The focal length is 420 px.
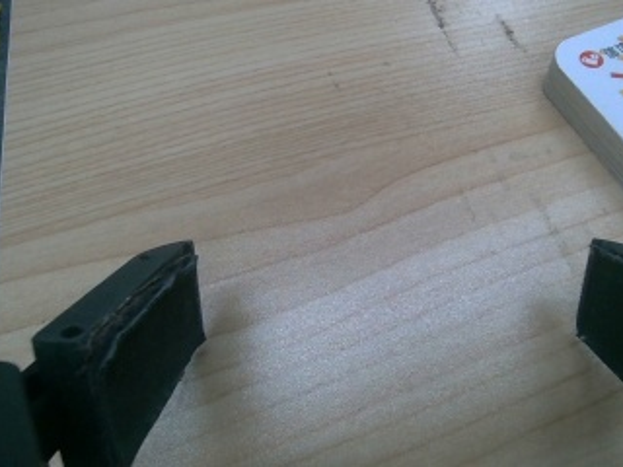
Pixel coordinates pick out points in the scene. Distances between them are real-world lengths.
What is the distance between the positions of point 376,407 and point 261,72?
0.109m

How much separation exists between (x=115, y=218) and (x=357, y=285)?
7.1cm

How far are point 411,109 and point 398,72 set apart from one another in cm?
1.6

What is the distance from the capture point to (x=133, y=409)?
2.62 inches

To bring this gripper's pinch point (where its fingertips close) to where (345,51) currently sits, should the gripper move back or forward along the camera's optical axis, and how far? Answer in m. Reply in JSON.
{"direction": "forward", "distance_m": 0.031}

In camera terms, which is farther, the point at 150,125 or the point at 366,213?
the point at 150,125

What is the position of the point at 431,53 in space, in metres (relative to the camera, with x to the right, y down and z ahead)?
(0.041, -0.061, 0.140)

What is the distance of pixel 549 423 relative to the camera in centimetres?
9.0

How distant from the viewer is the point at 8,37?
0.540 feet

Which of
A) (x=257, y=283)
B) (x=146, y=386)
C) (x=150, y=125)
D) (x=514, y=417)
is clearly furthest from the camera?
(x=150, y=125)

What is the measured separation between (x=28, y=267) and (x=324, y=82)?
0.334 ft

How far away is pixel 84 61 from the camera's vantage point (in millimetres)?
153

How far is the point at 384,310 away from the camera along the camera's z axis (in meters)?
0.105

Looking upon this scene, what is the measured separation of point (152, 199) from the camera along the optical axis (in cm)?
12.6

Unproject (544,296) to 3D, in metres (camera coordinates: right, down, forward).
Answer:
(0.059, 0.016, 0.102)

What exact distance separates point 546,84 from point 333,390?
11.1cm

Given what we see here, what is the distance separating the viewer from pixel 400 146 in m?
0.125

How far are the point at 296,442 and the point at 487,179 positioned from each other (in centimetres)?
8.5

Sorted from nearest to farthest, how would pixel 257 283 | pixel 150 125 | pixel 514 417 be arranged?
pixel 514 417, pixel 257 283, pixel 150 125

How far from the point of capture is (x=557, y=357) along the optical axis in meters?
0.096

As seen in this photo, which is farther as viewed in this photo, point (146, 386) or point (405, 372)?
point (405, 372)

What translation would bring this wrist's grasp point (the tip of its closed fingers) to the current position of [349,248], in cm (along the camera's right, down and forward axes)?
(-0.8, -0.4, 0.1)

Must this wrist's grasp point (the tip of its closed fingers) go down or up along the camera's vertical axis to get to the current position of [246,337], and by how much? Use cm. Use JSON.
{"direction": "down", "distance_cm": 1.8}

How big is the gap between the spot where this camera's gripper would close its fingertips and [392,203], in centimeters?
1.7

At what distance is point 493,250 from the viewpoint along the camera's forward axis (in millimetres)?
108

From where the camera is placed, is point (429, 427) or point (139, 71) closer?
point (429, 427)

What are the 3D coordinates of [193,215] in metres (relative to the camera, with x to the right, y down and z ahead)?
(-0.033, -0.005, 0.122)
